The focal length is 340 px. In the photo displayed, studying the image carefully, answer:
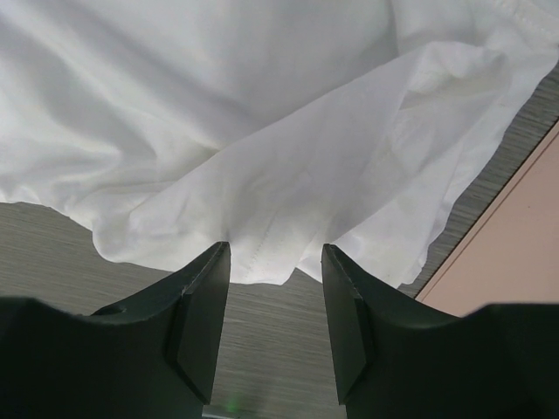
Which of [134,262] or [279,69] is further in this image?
[134,262]

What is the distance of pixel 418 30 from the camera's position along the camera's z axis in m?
0.117

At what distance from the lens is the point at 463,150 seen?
0.137 meters

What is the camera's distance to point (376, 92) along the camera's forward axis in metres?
0.124

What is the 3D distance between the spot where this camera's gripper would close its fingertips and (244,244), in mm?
15

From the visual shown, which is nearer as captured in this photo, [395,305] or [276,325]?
[395,305]

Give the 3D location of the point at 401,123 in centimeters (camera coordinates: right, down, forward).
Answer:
(4.6, -3.3, 13.0)

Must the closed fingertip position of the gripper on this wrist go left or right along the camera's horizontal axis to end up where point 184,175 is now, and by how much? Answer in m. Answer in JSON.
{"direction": "left", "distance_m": 0.037}

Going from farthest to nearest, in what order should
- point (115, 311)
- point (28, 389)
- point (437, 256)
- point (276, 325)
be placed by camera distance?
1. point (276, 325)
2. point (437, 256)
3. point (115, 311)
4. point (28, 389)

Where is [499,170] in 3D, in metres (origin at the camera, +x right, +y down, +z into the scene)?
(0.101, -0.018, 0.157)

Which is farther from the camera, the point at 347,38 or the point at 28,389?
the point at 347,38

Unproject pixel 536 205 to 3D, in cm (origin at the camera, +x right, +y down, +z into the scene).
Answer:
(12.5, -0.2, 16.6)

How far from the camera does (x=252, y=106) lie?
143 mm

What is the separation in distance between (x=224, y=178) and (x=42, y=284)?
0.170m

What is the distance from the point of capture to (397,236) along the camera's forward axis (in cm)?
15.5

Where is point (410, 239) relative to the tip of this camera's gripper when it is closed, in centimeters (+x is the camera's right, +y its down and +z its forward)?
(6.1, -0.4, 0.5)

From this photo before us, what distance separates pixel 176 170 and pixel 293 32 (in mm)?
77

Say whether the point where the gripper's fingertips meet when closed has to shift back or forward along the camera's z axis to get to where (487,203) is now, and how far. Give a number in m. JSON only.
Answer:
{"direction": "forward", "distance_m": 0.020}

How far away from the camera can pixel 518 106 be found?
0.132m

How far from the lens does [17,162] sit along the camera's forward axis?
152 millimetres

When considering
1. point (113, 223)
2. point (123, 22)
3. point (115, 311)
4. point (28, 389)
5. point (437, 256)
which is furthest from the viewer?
point (437, 256)

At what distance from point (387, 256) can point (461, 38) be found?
9.4 cm

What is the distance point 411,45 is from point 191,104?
87mm

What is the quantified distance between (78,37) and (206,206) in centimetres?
7.9

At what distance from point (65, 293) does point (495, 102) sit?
268mm

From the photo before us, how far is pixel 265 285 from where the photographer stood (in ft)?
0.709

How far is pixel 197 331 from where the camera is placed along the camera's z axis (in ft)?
0.301
